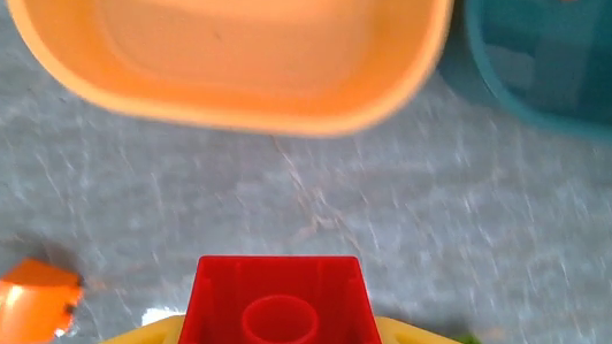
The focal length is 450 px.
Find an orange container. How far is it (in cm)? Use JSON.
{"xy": [306, 30], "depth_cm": 23.0}
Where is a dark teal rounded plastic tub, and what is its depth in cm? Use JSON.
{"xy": [561, 62], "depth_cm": 24.6}
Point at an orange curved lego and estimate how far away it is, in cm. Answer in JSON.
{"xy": [35, 298], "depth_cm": 21.4}
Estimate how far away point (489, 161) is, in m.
0.25
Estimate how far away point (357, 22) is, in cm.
23.0
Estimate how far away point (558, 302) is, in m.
0.27
